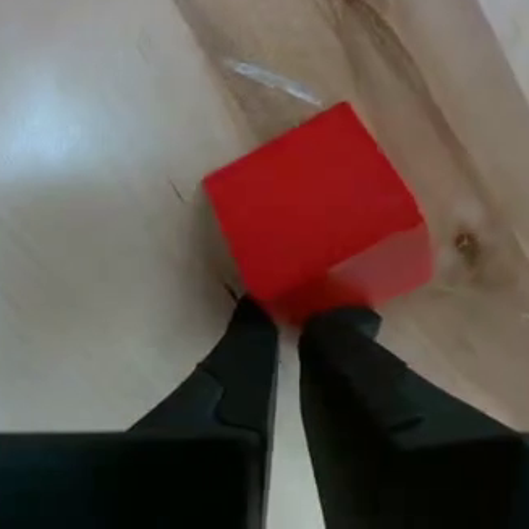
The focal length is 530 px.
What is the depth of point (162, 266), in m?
0.105
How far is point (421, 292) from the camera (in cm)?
10.6
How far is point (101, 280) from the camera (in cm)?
10.6
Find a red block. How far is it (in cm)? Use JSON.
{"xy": [316, 207], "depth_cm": 8.9}
